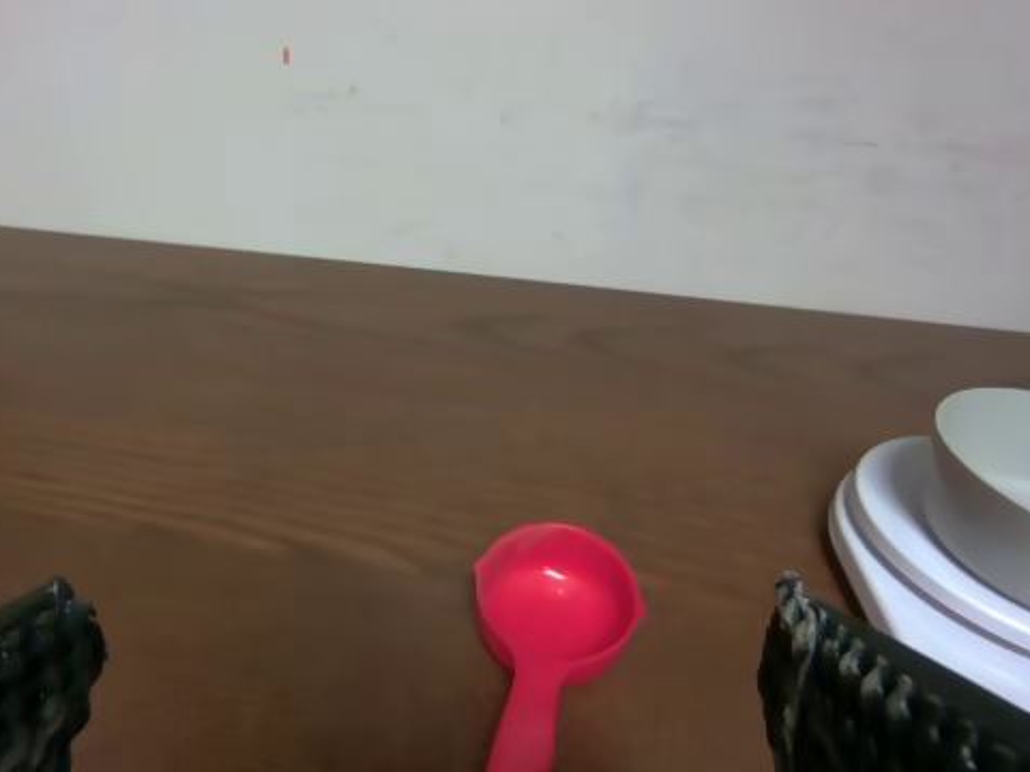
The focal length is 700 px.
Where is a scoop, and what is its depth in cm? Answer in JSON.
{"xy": [556, 590], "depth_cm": 30.4}
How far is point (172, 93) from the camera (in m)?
0.562
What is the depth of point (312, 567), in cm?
31.7
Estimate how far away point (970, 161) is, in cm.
51.9
